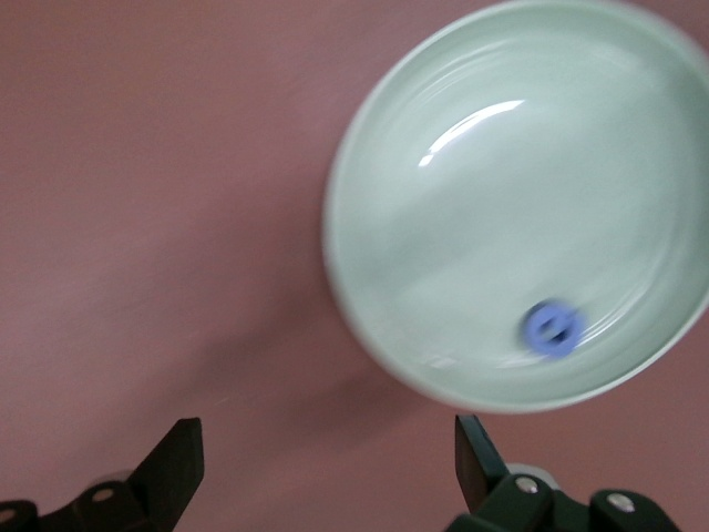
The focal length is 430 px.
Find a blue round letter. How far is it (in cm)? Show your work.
Location: (554, 328)
Edges: (525, 314), (577, 343)
Size in pixels = √((577 − 525)² + (343 − 314)²) = 60 px
Real size ≈ 3.2 cm
Depth = focal length × real size / size in pixels = 430 × 3.2 / 60 = 22.9 cm
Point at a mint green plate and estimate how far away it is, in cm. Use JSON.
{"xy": [443, 222], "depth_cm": 22.5}
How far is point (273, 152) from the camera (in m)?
0.222
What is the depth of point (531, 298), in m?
0.235
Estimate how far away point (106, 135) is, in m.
0.220
